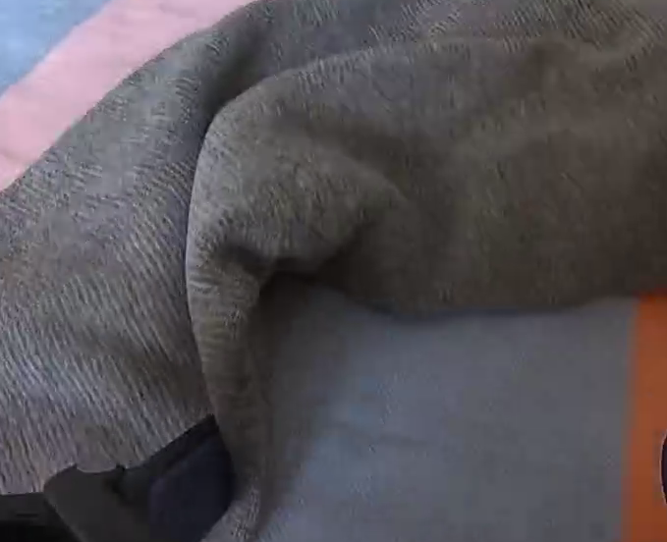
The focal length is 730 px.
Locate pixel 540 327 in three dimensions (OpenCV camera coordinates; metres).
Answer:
(0.058, 0.016, 0.202)

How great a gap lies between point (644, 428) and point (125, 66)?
0.224 m

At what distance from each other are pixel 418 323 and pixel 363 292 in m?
0.018

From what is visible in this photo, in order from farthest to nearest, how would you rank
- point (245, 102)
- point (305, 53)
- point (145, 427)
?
point (305, 53) → point (245, 102) → point (145, 427)

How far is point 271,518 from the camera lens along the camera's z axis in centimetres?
16.1

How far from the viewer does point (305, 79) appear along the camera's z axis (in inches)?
8.17

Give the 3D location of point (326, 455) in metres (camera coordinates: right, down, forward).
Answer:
(-0.002, 0.044, 0.173)

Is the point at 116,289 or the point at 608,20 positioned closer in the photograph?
the point at 116,289

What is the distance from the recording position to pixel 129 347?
0.172 meters

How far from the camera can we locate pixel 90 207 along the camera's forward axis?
19.9 centimetres

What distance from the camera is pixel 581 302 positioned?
20.7 cm

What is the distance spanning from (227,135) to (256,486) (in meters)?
0.085

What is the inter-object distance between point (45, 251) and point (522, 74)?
14.9cm

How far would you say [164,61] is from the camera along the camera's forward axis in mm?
222

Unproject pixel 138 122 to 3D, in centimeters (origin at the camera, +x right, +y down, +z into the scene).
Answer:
(-5.8, -4.3, 20.9)

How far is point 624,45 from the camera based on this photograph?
0.692ft

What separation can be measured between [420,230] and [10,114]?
0.523ft

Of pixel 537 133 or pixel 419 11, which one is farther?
pixel 419 11

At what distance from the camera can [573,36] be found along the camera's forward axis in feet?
0.731

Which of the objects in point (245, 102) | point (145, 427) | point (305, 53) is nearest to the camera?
point (145, 427)

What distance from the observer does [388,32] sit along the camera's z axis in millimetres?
246

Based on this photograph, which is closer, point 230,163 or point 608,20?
point 230,163

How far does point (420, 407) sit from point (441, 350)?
1.9cm
